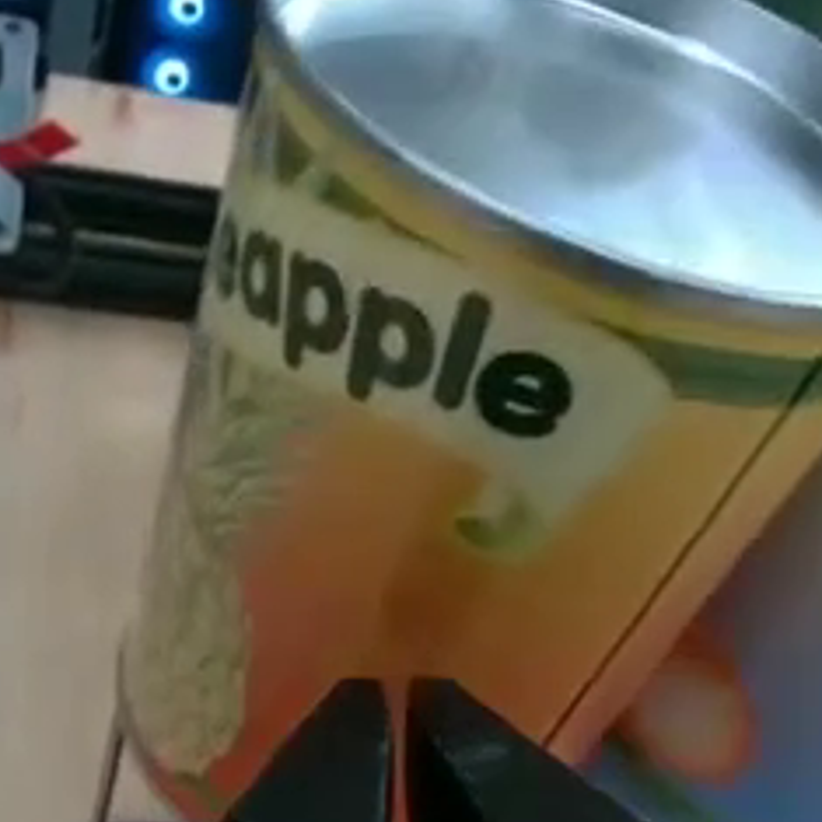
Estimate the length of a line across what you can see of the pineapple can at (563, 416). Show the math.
Actual span ≈ 5.8 cm
Endpoints: (194, 341), (807, 467)
Span in pixels = √((807 − 194)² + (467 − 341)²) = 626 px
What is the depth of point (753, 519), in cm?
10.6
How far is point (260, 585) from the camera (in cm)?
11.6
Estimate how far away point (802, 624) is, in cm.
13.4
